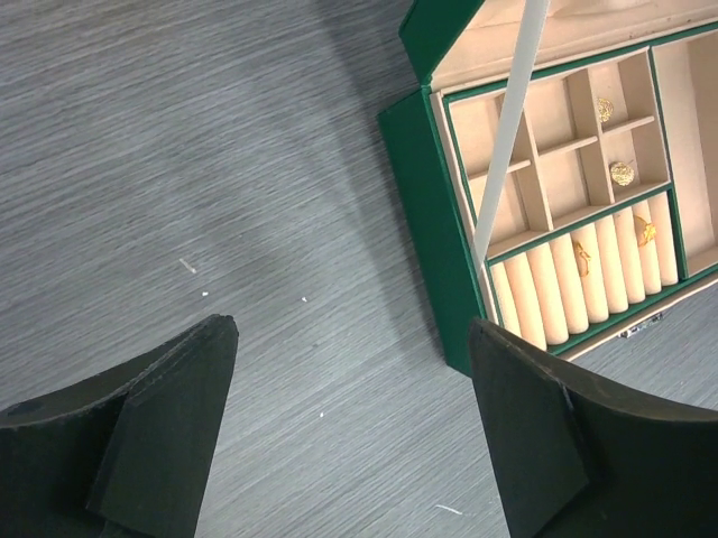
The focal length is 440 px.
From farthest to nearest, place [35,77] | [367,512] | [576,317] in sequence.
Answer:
[367,512], [576,317], [35,77]

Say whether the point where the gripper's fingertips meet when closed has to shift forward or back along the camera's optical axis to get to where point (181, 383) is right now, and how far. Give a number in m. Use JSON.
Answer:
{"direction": "back", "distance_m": 0.046}

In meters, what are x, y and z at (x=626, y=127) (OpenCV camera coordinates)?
(0.162, -0.088, 0.265)

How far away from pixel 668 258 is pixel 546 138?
11.4 centimetres

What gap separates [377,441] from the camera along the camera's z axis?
285 millimetres

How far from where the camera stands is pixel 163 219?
0.230 m

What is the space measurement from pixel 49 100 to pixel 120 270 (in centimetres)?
8.7

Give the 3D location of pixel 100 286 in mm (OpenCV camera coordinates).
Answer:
(-132, 8, 223)

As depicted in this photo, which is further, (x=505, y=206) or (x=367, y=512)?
(x=367, y=512)

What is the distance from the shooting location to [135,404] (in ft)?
0.270

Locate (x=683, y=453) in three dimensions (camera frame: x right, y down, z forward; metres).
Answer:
(0.039, 0.022, 0.052)

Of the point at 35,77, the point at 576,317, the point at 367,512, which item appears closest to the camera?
the point at 35,77

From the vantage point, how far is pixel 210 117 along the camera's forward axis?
233mm

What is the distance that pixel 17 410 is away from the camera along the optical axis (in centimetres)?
7.1

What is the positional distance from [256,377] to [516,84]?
19.9 centimetres

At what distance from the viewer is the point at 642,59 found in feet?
0.848

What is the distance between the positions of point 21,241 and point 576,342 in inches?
11.81

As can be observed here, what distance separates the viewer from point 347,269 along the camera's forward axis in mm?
267

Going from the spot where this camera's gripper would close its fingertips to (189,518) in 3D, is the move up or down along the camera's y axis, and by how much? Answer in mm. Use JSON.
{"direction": "down", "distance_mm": 43}

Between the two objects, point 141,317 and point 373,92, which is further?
point 373,92

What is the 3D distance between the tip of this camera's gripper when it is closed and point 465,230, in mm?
104

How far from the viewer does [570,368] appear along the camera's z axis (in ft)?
0.317

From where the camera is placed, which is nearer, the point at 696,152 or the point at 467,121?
the point at 467,121

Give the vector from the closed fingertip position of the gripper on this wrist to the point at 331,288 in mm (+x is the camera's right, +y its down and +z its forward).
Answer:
(-14, -8, 116)

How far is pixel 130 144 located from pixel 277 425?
175 mm

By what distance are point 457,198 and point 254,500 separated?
0.210 metres

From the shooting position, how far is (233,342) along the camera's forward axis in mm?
149
